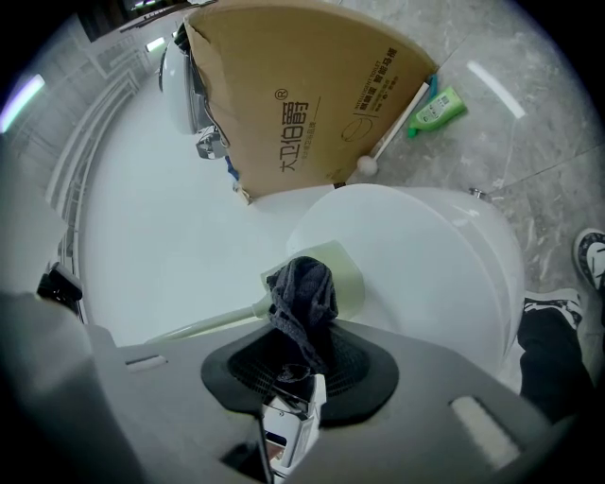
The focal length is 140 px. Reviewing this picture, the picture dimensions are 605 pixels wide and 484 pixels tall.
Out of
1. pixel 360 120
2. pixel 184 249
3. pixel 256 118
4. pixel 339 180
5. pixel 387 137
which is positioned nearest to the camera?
pixel 256 118

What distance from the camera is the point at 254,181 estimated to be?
2.099 ft

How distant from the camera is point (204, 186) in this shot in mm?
760

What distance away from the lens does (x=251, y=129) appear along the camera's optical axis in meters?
0.352

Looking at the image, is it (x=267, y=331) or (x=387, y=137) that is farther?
(x=387, y=137)

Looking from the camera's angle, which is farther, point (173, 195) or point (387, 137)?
point (173, 195)

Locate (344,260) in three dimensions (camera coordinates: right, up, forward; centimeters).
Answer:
(4.9, -1.5, 16.0)

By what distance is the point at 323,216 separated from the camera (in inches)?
8.08

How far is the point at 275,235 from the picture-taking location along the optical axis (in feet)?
2.625

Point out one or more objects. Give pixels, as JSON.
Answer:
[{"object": "brown cardboard box", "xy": [303, 105]}]

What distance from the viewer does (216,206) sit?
761 millimetres

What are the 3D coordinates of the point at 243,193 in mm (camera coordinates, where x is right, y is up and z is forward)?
(-315, 289, 704)

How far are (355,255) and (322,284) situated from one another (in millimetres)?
75

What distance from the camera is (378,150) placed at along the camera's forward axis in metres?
0.542

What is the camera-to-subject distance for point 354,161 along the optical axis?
662mm

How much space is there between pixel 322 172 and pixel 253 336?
31.65 inches

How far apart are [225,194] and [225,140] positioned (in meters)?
0.472

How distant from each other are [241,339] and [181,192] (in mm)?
1080
